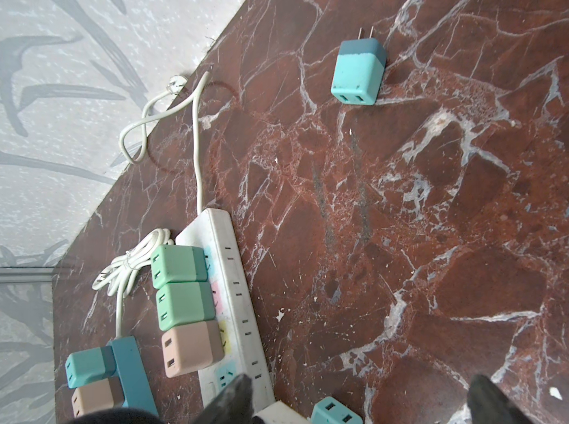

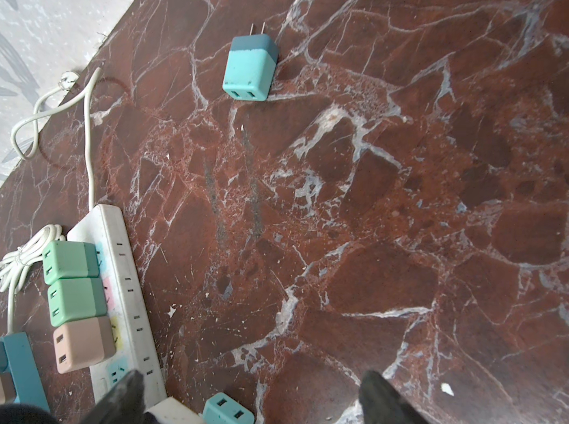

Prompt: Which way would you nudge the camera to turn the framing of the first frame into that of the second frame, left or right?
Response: Right.

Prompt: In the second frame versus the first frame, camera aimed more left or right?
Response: Right.

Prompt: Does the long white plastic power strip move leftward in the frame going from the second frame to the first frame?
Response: No.

